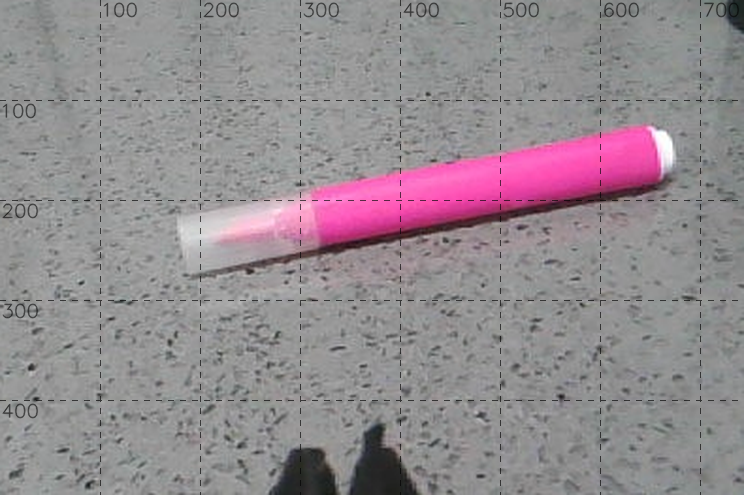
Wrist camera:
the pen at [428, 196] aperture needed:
15 millimeters
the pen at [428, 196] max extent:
130 millimeters
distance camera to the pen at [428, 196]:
234 millimeters
